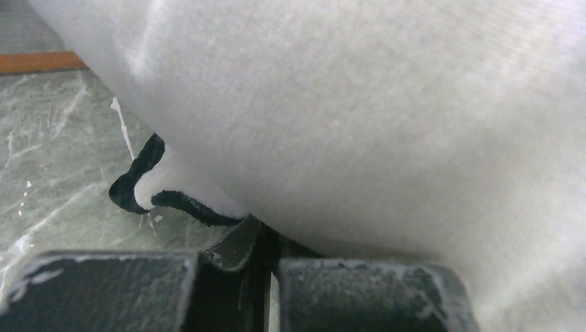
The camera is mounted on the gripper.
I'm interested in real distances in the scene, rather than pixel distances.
[request] How far is it from pixel (90, 135) over to pixel (71, 268)?
[reply] The Euclidean distance from pixel (90, 135) to pixel (71, 268) measures 38.8cm.
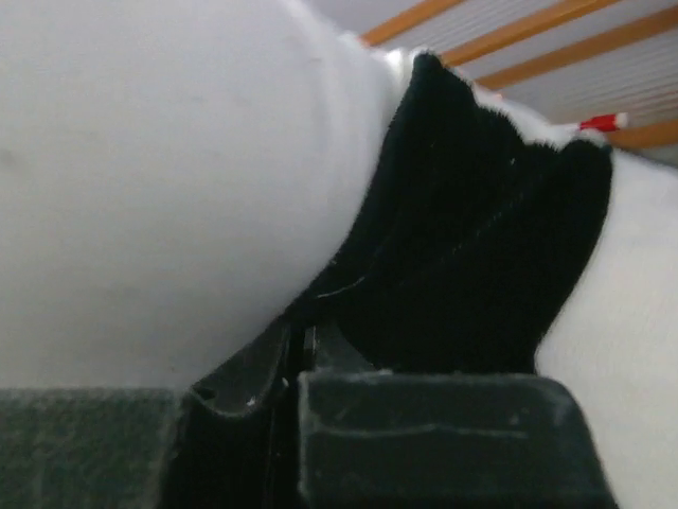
[request] How far is it from pixel (404, 422) over to pixel (612, 84)?
[reply] The Euclidean distance from pixel (404, 422) to pixel (612, 84) measures 55.5cm.
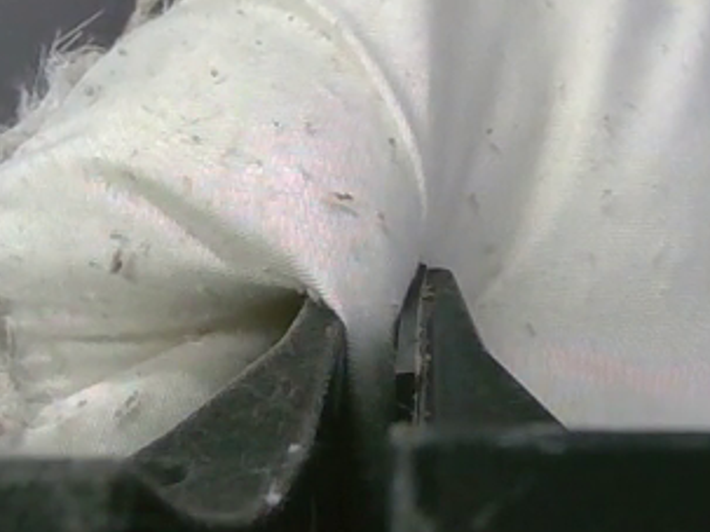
[request] How far is it from pixel (254, 404) over to pixel (221, 430)?
[reply] The Euclidean distance from pixel (254, 404) to pixel (221, 430) measures 0.7cm.
